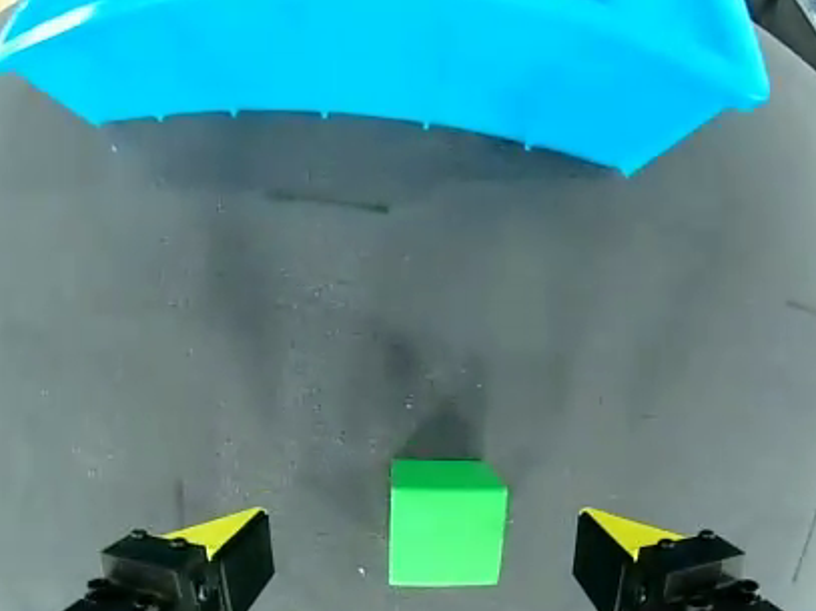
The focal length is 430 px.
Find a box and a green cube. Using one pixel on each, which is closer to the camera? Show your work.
Box: pixel (428, 41), depth ≈ 7.7 cm
Green cube: pixel (448, 523), depth ≈ 9.7 cm
Depths: 7.7 < 9.7
Answer: box
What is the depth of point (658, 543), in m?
0.079
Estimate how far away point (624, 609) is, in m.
0.076
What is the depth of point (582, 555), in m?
0.100
